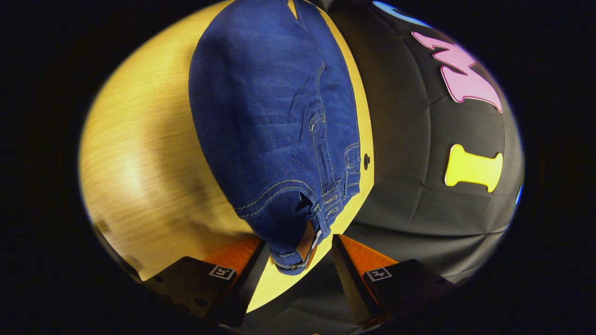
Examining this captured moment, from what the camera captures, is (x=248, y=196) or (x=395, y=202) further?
(x=395, y=202)

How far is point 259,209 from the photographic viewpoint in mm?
109

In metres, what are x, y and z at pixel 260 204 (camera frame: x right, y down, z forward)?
(-0.029, 0.029, 0.110)

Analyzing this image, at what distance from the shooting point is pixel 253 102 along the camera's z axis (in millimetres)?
103

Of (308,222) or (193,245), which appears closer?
(193,245)

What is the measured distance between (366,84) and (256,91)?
1.690ft

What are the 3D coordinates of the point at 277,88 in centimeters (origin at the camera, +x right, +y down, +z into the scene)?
(-2.1, -9.0, 12.3)

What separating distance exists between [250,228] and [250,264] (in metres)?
0.047

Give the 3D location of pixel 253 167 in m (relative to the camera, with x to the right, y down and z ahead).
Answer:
(-0.033, -0.003, 0.106)

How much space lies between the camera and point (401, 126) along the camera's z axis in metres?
0.397

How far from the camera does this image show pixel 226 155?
94mm

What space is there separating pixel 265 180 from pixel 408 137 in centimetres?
50.1

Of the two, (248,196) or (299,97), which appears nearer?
(248,196)

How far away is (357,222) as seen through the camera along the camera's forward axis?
2.164ft

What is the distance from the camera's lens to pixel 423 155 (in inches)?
14.31

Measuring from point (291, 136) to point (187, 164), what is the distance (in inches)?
3.75

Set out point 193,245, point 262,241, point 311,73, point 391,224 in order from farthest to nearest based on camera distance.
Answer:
point 391,224 → point 311,73 → point 262,241 → point 193,245

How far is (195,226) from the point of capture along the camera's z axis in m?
0.081

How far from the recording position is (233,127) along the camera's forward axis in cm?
9.4

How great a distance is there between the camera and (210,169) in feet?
0.299

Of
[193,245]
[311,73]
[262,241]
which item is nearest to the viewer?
[193,245]

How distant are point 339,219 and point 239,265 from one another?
246 mm

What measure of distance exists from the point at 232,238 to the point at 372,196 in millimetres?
620
